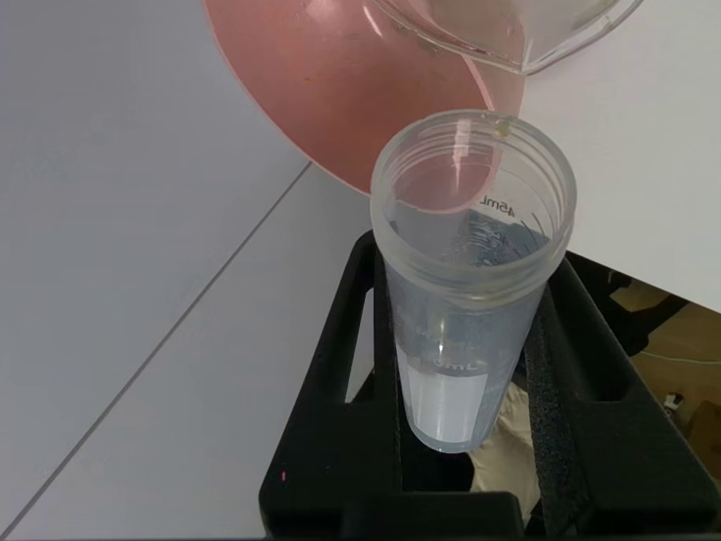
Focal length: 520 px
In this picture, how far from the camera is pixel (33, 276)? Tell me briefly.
Looks like 29.6 centimetres.
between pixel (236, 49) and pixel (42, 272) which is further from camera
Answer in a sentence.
Pixel (42, 272) is deeper.
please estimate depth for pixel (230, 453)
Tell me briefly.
49.6 centimetres, roughly.
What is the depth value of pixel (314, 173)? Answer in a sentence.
It's about 45.6 centimetres away.
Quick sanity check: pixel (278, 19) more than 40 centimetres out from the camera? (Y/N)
N
